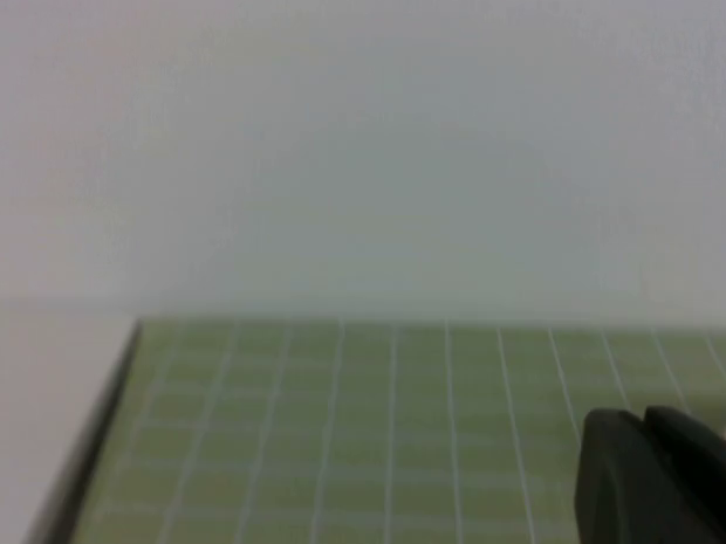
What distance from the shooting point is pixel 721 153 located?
0.568 metres

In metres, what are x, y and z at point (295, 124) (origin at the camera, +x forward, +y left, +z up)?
(0.548, 0.052, 0.114)

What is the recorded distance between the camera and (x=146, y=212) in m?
0.588

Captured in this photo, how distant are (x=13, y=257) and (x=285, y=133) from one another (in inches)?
10.32

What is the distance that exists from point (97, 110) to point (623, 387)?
1.563 ft

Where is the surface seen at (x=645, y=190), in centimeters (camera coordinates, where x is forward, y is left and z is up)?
(58.5, -23.1, 6.7)

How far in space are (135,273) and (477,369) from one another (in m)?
0.308

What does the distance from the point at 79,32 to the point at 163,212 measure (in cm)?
14.9

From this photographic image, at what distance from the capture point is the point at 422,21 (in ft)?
1.677

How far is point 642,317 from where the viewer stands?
2.151 ft

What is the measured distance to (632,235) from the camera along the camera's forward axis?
0.607 metres

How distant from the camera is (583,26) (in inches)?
20.31

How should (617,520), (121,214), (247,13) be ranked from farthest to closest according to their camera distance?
(121,214) > (247,13) > (617,520)

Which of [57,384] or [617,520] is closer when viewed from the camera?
[617,520]

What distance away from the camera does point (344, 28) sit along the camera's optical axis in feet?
1.683

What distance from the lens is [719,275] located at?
63.1 cm

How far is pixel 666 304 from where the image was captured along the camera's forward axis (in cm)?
64.8

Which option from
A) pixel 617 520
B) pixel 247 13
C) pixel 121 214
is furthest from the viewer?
pixel 121 214

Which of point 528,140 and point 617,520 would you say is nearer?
point 617,520

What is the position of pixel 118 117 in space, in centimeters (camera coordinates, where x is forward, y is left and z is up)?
(54.5, 18.6, 11.8)

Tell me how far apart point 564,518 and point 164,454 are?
0.933 feet

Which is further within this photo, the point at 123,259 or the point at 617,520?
the point at 123,259

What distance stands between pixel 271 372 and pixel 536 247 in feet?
0.823
